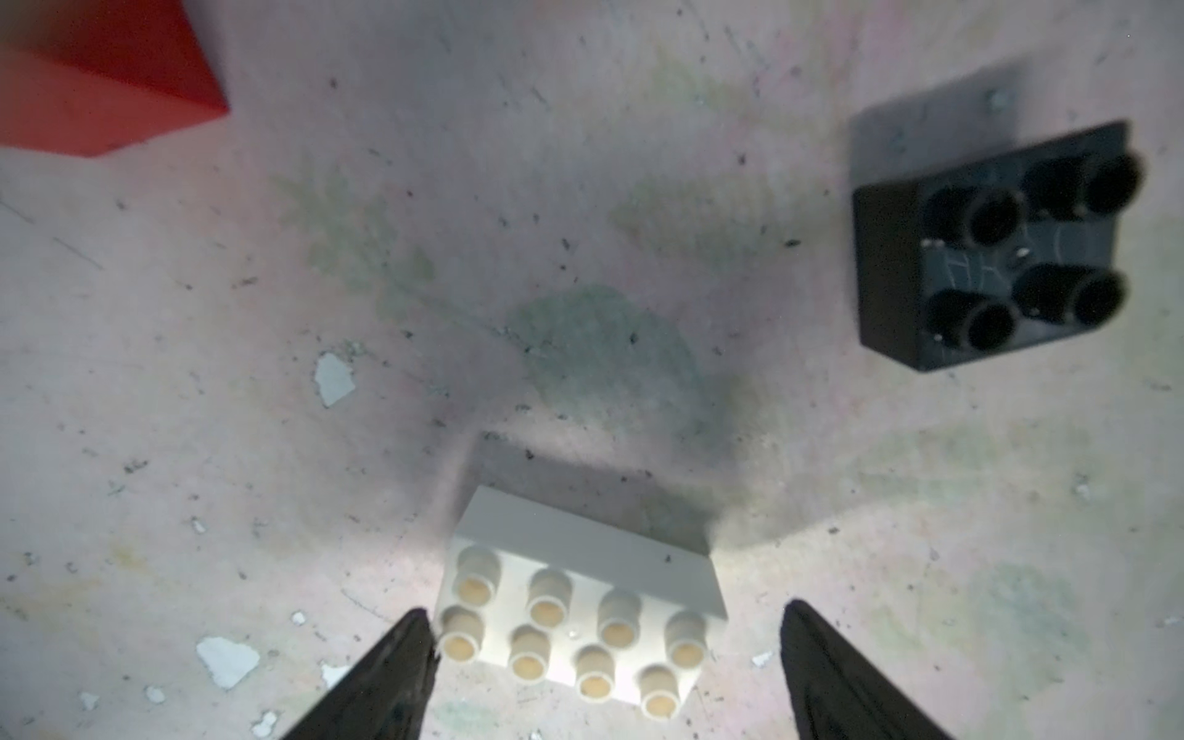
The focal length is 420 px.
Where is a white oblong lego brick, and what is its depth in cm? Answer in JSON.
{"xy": [579, 610], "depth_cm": 9.1}
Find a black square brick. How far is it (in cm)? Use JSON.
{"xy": [988, 251], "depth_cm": 6.8}
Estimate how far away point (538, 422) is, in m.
0.100
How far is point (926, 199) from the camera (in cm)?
6.9
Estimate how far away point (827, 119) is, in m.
0.080
